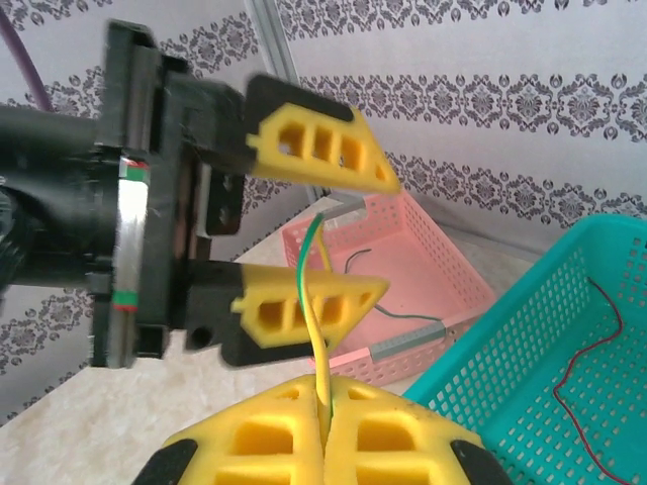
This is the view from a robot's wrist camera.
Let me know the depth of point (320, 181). 13.7 centimeters from the camera.
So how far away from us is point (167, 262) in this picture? The depth is 11.0 centimeters.
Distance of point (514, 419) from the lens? Around 38.6 centimeters.
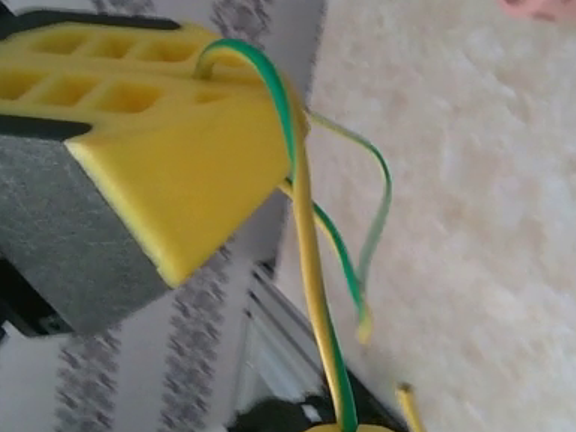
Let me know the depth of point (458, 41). 46.7 centimeters from the camera.
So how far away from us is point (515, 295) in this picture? The depth is 40.9 centimeters.
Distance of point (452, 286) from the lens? Around 46.8 centimeters.
